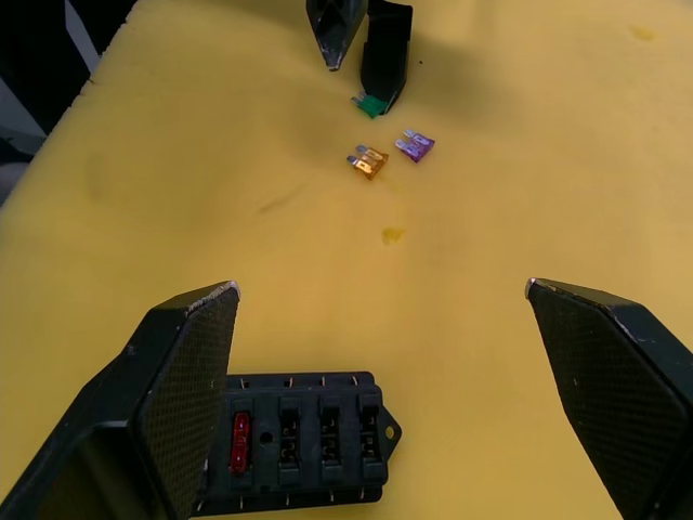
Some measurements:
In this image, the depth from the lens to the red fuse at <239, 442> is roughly 142 mm.
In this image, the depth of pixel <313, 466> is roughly 148 mm.
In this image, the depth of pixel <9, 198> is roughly 196 mm.
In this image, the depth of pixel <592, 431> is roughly 78 mm.
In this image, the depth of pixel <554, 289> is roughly 91 mm.
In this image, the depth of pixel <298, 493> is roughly 147 mm.
